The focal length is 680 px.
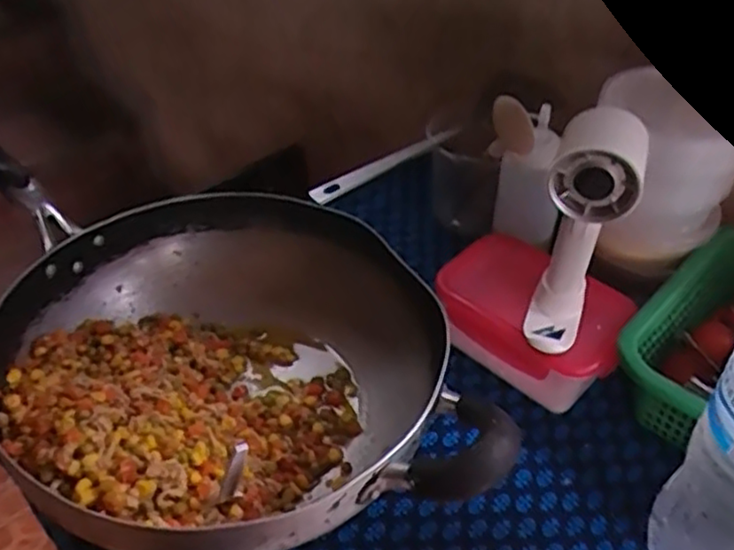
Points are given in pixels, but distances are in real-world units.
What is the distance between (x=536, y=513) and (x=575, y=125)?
0.28m

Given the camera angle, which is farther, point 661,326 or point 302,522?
point 661,326

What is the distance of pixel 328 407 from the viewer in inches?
21.49

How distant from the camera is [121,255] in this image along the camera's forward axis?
0.57 m

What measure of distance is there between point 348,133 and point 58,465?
31.09 inches

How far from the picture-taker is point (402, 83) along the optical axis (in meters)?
0.99

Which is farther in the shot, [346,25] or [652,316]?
[346,25]

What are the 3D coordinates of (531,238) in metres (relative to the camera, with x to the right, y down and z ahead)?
(0.151, -0.034, 0.627)

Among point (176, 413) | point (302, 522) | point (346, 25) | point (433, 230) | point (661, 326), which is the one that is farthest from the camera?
point (346, 25)

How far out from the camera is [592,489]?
513 mm

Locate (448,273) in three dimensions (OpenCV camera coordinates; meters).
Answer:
(0.069, -0.001, 0.577)

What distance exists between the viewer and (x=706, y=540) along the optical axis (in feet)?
1.38

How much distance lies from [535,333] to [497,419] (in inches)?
5.32

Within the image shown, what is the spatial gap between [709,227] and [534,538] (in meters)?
0.30

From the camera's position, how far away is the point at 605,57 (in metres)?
0.74

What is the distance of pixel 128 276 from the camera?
0.58 m

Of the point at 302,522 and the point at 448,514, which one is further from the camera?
the point at 448,514

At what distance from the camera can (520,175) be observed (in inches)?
23.46

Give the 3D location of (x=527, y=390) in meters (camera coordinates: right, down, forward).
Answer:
(0.134, 0.096, 0.567)

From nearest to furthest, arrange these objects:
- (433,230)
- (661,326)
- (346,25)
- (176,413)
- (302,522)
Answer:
(302,522) < (176,413) < (661,326) < (433,230) < (346,25)

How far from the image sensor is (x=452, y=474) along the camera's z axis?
393 millimetres

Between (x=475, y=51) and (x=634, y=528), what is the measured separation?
555 mm

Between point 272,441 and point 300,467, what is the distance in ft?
0.10
